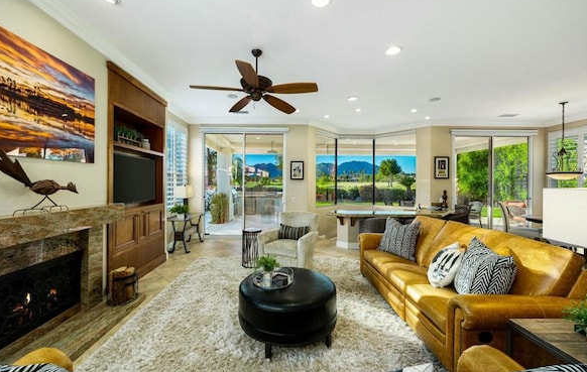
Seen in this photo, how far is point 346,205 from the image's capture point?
23.6ft

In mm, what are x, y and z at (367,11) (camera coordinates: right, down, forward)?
(675, -1593, 2330)

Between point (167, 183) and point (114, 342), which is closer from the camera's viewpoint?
point (114, 342)

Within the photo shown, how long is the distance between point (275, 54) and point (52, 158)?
2.57 m

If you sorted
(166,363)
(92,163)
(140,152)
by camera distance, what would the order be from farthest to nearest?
(140,152), (92,163), (166,363)

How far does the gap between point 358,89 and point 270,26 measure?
2.16 meters

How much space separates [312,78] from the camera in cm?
379

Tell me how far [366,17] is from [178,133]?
4602mm

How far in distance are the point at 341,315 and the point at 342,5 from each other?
2.97 meters

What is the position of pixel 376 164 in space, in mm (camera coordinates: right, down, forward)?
(2394, -604, 7283)

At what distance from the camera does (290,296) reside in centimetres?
206

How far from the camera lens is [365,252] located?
11.4ft

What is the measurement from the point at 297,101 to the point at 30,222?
13.5 feet

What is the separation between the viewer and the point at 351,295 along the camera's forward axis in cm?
306

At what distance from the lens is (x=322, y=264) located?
4.23 metres

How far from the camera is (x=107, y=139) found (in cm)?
299

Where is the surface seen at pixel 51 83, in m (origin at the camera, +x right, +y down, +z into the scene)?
(-2.23, -0.95, 2.26)

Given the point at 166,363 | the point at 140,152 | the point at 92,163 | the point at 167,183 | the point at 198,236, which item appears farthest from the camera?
the point at 198,236

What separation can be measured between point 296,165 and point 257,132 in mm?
1249

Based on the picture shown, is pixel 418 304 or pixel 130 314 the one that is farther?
pixel 130 314

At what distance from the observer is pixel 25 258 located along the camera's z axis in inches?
80.9

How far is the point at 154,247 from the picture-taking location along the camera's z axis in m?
4.07

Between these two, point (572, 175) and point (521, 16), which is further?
point (572, 175)
